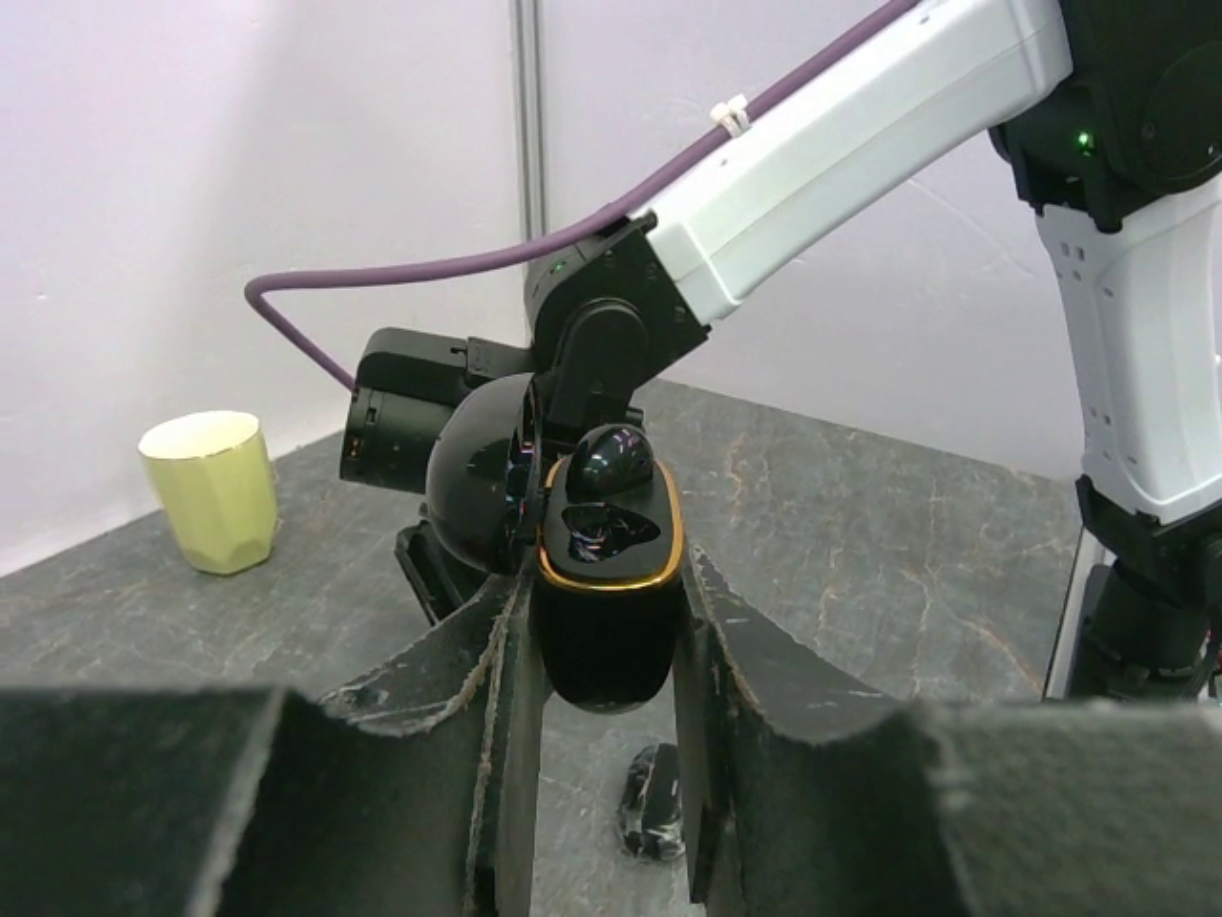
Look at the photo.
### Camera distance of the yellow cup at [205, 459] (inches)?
20.9 inches

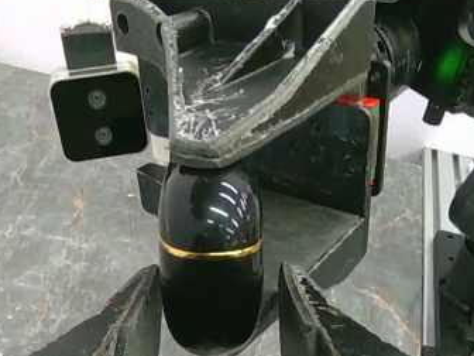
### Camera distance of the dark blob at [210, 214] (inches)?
4.5 inches

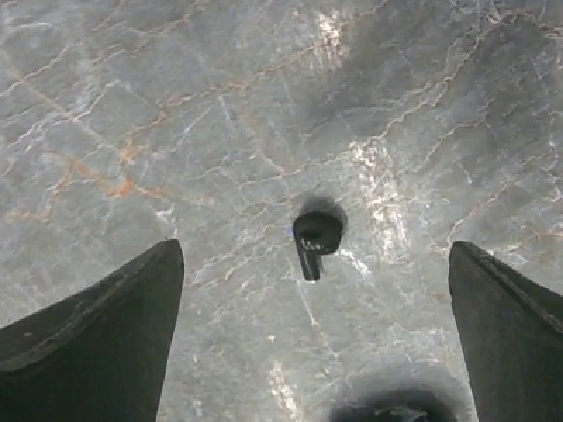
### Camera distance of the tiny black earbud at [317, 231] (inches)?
7.7 inches

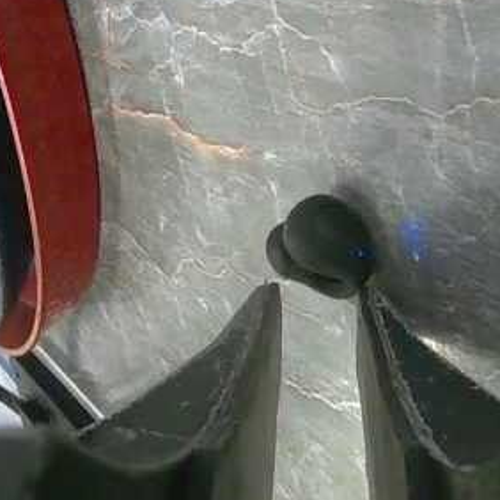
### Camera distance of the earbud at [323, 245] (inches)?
5.6 inches

